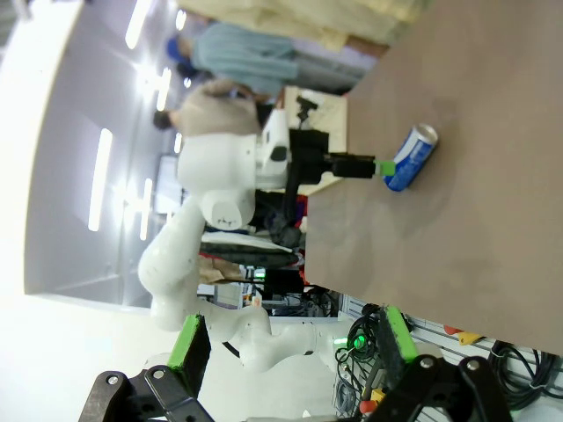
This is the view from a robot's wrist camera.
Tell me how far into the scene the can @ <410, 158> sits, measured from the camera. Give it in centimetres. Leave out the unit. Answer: 51.7
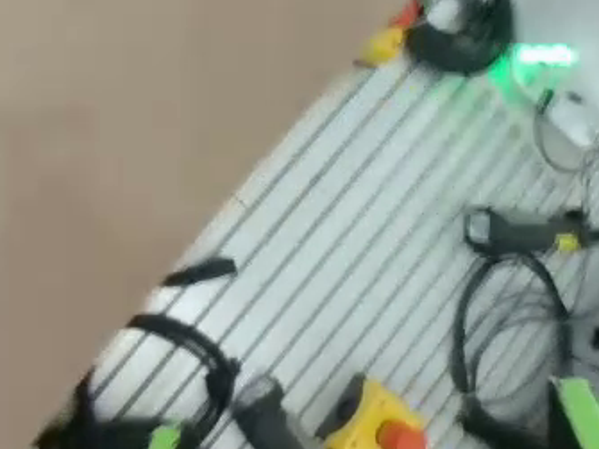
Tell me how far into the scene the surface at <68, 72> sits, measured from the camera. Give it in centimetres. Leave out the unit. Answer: 38.7
